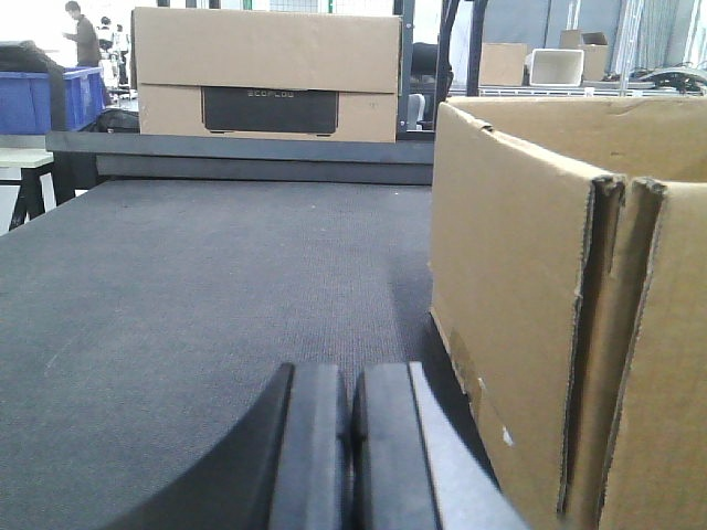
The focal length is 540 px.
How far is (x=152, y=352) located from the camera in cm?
45.0

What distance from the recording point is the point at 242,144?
1004 millimetres

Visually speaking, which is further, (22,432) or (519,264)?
(22,432)

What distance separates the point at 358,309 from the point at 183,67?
0.658m

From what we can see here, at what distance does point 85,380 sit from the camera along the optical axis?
41.2 cm

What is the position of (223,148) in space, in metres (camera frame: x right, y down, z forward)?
(-0.215, -0.172, 1.006)

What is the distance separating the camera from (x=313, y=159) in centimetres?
101.3

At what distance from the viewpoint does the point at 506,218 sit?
27.5 centimetres

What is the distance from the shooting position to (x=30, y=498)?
30.4 cm

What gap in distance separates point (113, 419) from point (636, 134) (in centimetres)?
48.5

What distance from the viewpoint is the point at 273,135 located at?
101.6 centimetres

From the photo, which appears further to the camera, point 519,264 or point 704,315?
point 519,264

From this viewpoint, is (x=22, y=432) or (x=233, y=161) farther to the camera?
(x=233, y=161)

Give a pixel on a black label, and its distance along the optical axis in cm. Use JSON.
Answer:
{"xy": [271, 113], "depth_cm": 100.5}

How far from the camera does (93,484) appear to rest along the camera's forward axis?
316 millimetres

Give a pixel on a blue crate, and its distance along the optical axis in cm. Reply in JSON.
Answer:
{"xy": [24, 102], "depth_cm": 149.6}

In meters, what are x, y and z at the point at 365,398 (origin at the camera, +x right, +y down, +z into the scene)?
(0.004, 0.025, 0.087)

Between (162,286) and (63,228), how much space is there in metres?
0.280

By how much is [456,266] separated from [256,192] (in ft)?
2.029
